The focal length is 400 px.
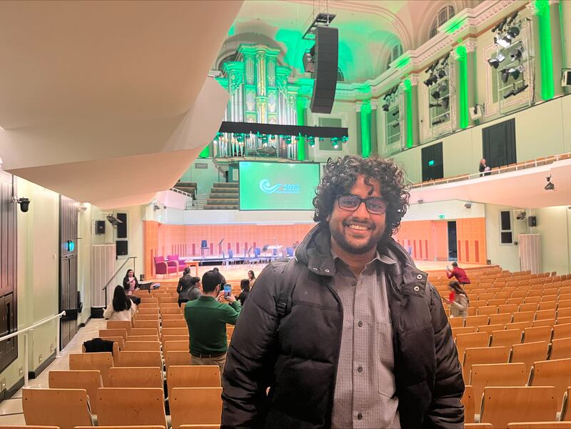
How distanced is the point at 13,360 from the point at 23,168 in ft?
8.98

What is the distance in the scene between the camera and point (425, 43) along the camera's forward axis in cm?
1933

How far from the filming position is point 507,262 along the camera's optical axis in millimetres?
15469

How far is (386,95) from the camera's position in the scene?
23.1m

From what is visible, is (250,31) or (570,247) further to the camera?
(250,31)

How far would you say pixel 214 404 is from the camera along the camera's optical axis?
2730 mm

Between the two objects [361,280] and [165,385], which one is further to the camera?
[165,385]

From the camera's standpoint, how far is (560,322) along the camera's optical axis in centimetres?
520

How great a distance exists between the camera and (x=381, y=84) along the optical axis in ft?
77.0

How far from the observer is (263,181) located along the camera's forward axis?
19078 millimetres

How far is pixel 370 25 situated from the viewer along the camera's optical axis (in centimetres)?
2188

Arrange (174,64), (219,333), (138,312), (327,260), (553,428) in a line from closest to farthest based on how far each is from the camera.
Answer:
(327,260), (553,428), (174,64), (219,333), (138,312)

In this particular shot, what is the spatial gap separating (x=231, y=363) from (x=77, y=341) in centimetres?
794

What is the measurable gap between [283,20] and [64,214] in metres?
18.0

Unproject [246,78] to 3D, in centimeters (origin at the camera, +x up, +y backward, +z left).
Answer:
(748, -2225, 214)

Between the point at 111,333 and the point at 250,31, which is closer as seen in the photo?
the point at 111,333

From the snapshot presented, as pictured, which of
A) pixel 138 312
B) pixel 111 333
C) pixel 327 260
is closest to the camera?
pixel 327 260

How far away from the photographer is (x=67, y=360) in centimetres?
659

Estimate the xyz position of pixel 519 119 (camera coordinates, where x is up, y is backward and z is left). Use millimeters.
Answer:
(3421, -14633, -8482)

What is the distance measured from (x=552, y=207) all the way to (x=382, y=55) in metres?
13.8

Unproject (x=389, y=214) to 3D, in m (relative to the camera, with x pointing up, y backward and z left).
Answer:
(0.00, -1.40, -0.36)

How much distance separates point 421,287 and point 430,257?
64.3 feet

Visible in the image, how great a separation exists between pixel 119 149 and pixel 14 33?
2014 millimetres
